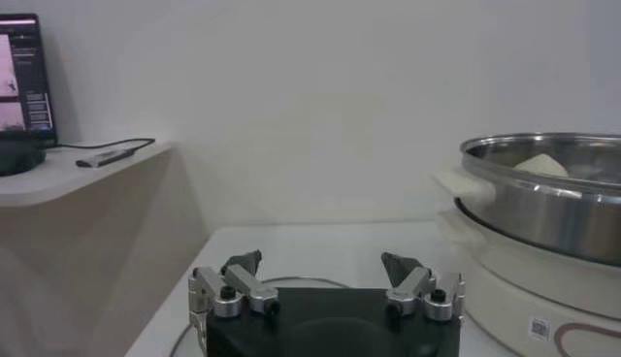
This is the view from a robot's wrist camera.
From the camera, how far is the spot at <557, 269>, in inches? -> It's 12 inches away.
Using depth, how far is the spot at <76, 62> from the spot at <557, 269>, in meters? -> Roughly 0.89 meters.
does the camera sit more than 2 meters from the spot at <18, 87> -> no
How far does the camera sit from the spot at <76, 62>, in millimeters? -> Depth: 666 millimeters.
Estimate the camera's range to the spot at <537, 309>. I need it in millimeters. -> The spot at <537, 309> sits about 335 millimeters away.
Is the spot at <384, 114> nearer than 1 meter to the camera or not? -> yes
